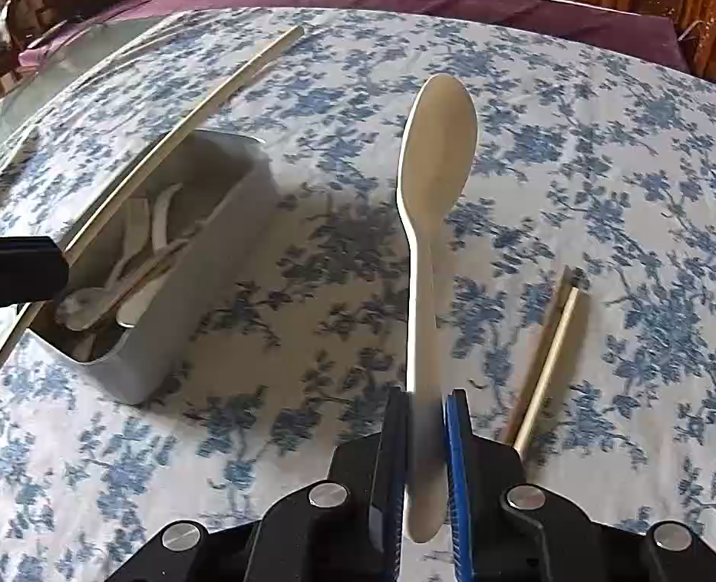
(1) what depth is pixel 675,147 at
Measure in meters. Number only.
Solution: 0.386
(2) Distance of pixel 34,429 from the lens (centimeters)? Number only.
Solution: 27.3
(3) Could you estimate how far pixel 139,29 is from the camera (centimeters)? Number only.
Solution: 75.4
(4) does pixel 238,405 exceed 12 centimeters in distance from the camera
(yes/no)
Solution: yes
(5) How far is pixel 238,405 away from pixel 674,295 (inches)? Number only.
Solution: 12.0
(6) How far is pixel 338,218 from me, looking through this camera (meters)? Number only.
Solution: 0.360
